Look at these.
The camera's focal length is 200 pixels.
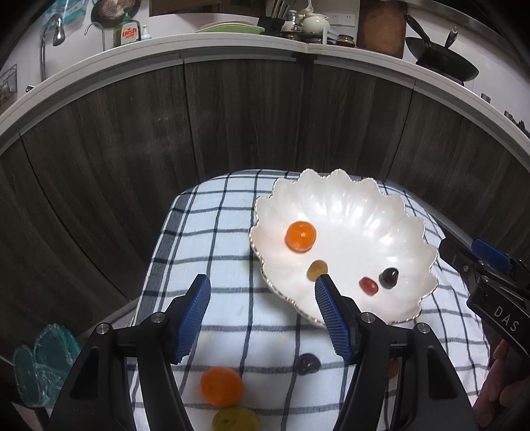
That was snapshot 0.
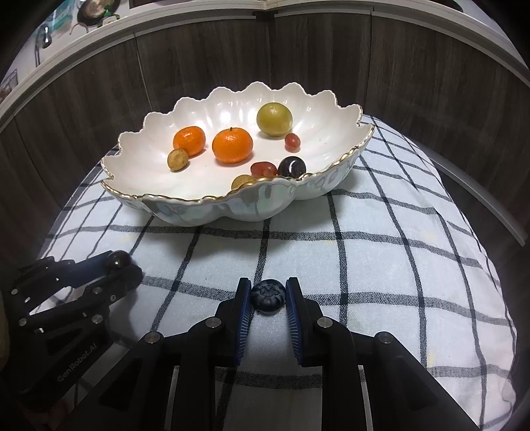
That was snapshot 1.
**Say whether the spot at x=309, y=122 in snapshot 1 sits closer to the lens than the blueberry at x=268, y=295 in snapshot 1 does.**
No.

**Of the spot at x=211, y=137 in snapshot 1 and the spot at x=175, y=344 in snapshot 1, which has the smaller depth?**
The spot at x=175, y=344 in snapshot 1.

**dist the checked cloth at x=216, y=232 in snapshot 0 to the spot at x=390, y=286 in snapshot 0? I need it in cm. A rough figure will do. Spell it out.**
Twenty-eight centimetres.

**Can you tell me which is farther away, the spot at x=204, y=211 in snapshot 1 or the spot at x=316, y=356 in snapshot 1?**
The spot at x=204, y=211 in snapshot 1.

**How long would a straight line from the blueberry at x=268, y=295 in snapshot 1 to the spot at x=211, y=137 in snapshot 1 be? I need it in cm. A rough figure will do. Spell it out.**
Twenty-five centimetres.

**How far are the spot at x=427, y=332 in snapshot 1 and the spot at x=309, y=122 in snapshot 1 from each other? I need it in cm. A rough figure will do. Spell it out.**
Twenty-seven centimetres.

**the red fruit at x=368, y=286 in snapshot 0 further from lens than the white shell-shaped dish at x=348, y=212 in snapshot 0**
No.

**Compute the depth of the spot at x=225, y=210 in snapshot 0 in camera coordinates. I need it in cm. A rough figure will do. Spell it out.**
Thirty-six centimetres.

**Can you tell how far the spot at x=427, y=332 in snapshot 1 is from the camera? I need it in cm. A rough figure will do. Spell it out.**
Nine centimetres.

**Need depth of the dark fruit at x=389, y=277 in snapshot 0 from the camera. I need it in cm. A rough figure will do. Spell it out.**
Twenty-four centimetres.

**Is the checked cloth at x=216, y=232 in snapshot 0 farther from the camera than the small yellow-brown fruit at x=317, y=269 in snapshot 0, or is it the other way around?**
The checked cloth.

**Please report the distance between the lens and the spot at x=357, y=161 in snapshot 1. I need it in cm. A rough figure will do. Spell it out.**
Twenty-three centimetres.

